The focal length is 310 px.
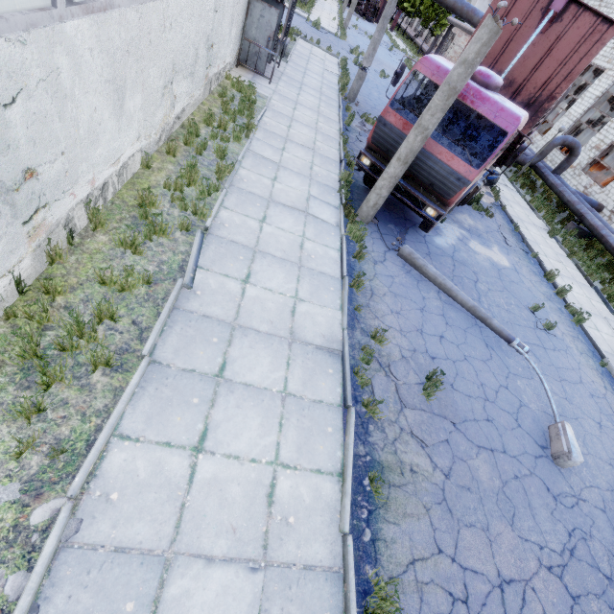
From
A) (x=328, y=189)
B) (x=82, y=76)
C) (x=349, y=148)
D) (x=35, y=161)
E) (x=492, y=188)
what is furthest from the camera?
(x=492, y=188)

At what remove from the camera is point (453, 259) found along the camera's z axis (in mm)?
9703

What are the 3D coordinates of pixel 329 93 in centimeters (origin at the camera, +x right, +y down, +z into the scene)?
(116, -1095, 1575)

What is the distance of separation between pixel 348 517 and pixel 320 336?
2.76 metres

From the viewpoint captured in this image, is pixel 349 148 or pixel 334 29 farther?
pixel 334 29

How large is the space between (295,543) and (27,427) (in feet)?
10.7

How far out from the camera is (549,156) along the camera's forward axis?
25.1 meters

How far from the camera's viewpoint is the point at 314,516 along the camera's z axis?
3855mm

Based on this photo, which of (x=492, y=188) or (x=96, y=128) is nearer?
(x=96, y=128)

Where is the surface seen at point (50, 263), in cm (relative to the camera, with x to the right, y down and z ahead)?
(-372, -63, 445)

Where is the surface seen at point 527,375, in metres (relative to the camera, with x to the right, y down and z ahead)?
(5.34, 1.66, 7.44)

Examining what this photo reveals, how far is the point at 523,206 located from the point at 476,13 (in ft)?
31.7

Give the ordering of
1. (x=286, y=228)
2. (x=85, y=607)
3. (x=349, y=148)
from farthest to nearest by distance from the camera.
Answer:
1. (x=349, y=148)
2. (x=286, y=228)
3. (x=85, y=607)

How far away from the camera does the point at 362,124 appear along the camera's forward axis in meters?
14.7

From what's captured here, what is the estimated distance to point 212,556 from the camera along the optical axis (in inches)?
128

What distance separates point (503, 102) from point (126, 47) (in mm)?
7602

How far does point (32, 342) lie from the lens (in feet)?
11.3

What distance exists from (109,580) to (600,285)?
743 inches

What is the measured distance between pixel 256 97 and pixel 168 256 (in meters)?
9.36

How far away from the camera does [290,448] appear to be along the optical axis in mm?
4246

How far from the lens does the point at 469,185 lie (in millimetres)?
7680

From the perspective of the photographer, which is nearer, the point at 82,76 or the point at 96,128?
the point at 82,76

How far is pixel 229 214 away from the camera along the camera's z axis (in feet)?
22.3
